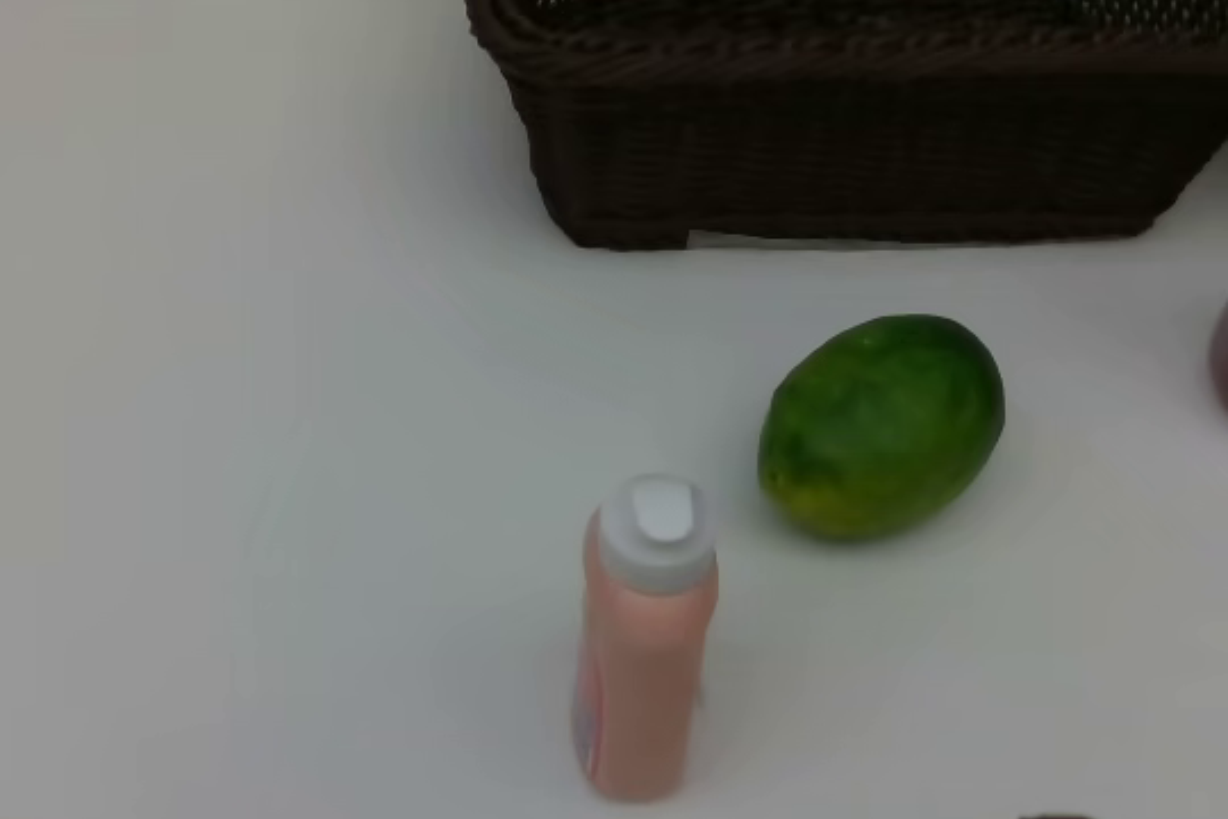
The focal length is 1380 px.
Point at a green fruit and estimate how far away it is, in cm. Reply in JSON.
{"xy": [881, 428], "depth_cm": 40.9}
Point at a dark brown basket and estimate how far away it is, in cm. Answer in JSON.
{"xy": [881, 110], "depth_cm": 47.4}
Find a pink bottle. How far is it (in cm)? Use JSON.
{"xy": [653, 535], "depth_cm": 31.5}
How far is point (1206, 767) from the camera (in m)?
0.404
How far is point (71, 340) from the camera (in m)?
0.514
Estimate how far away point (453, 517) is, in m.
0.463
